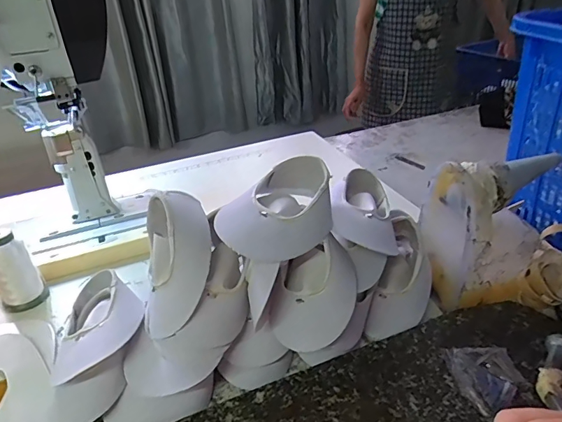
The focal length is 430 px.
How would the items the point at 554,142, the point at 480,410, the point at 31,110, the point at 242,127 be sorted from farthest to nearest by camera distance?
the point at 242,127 → the point at 31,110 → the point at 554,142 → the point at 480,410

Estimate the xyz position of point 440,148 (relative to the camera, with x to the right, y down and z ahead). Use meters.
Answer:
(0.388, -0.153, 1.038)

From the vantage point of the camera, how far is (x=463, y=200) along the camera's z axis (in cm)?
52.9

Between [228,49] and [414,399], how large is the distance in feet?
6.414

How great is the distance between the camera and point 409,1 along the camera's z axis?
1510mm

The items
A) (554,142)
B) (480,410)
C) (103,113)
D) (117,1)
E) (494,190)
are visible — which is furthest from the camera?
(103,113)

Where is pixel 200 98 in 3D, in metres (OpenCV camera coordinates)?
(-0.406, -0.572, 2.154)

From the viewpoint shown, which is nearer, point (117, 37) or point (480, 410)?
point (480, 410)

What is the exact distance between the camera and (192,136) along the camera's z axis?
221.5 centimetres

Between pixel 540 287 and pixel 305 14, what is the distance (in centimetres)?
184.4

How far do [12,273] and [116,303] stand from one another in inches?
8.13

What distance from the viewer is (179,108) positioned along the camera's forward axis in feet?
6.980

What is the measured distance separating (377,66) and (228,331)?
4.828 ft

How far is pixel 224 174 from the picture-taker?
97.4cm

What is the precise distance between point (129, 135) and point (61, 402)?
1774 mm

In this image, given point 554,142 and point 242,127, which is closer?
point 554,142

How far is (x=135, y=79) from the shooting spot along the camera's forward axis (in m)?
1.930

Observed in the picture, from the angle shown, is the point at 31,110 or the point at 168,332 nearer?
the point at 168,332

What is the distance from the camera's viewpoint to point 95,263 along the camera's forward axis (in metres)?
0.709

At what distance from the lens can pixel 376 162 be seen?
1045 mm

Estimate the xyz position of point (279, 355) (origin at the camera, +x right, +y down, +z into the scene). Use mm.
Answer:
(-1, 167, 489)

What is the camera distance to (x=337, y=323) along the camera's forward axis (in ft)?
1.561

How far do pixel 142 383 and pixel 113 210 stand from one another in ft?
1.346
